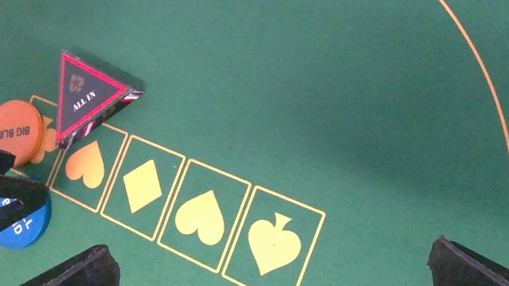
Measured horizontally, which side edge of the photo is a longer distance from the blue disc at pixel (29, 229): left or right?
right
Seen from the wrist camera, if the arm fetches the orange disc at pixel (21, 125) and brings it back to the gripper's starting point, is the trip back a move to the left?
no
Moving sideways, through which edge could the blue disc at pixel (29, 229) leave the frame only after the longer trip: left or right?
right
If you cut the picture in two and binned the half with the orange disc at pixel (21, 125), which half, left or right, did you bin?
left
